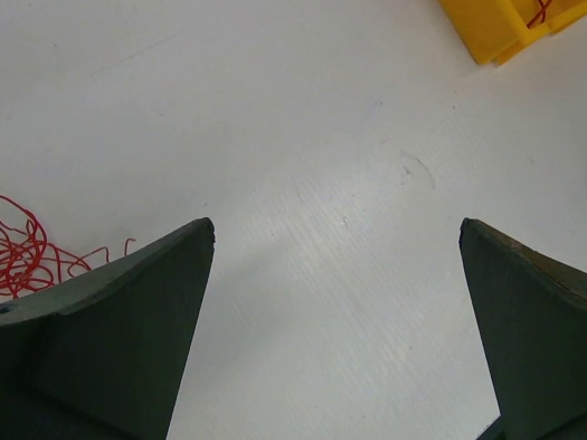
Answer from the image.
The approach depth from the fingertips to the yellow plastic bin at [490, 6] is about 29.6 centimeters.
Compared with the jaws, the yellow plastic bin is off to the right.
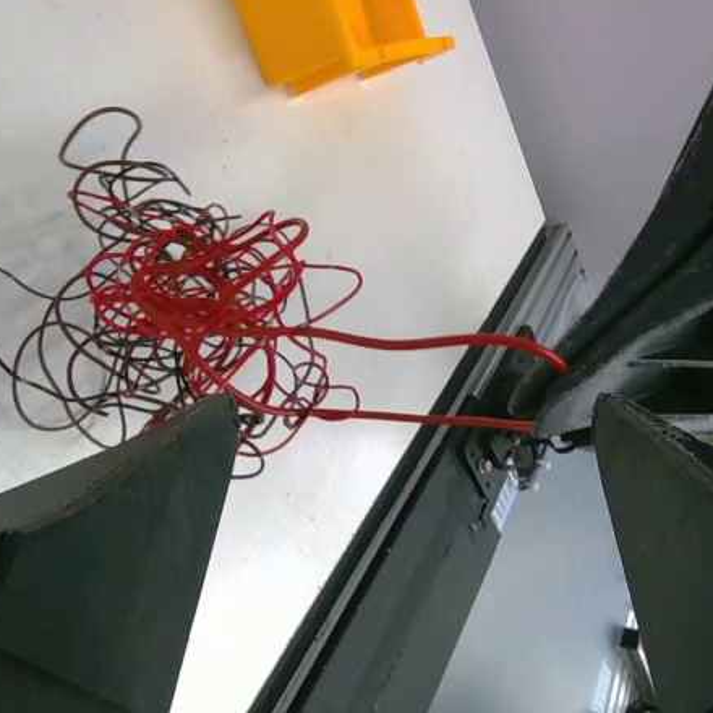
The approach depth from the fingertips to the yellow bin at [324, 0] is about 30.0 centimeters.
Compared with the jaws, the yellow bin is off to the left.
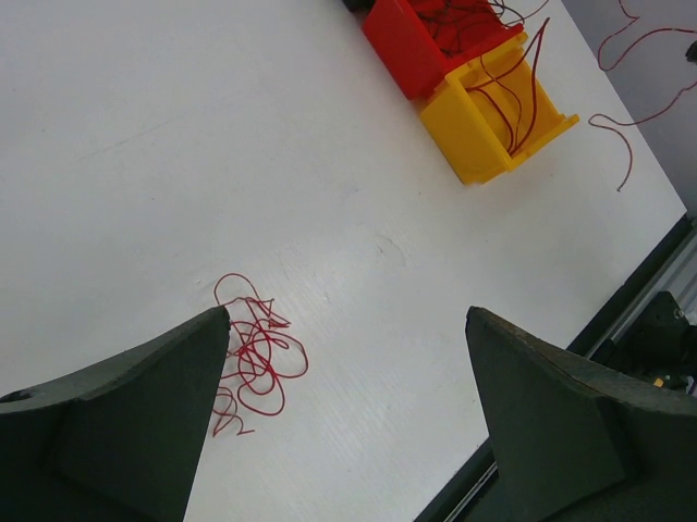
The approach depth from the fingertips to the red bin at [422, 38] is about 36.3 centimeters.
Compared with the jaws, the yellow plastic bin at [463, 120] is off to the right.
